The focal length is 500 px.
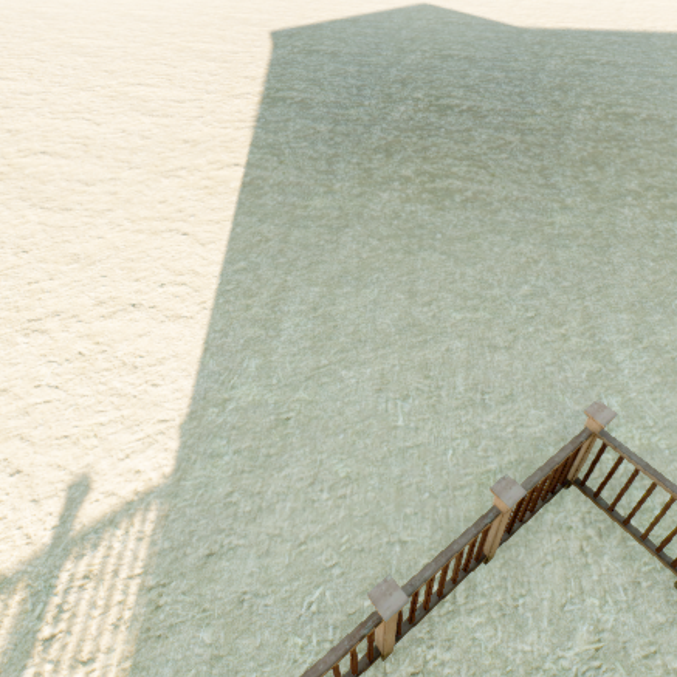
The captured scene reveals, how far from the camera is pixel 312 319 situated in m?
5.86

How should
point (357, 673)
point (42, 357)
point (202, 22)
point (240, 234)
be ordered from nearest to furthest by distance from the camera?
1. point (357, 673)
2. point (42, 357)
3. point (240, 234)
4. point (202, 22)

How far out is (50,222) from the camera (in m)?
7.49

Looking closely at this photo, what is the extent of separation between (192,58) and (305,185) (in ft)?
25.9

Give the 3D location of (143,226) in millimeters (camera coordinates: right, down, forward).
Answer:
(-2861, -1679, 7325)

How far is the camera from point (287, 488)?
4458 millimetres

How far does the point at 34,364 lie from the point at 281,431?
2.87 m

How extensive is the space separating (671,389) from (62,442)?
19.6ft

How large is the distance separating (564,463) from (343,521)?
181 cm

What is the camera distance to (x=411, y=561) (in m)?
4.01

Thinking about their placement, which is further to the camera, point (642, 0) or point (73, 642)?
point (642, 0)

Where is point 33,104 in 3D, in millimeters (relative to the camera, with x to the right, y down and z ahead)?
(-6744, -5227, 10831)

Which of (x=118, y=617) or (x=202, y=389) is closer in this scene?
(x=118, y=617)

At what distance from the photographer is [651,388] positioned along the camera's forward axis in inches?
196

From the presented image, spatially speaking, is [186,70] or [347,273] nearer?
[347,273]

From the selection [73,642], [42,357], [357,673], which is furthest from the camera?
[42,357]

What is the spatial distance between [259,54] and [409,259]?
9.89 metres

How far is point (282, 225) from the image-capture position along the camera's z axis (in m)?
7.24

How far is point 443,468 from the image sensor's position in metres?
4.51

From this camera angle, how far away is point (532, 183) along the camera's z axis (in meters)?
7.86

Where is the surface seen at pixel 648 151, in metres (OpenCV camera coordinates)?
(5.72, -3.47, 8.54)

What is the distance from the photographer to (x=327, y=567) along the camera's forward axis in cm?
401

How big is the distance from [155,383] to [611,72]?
1291 cm
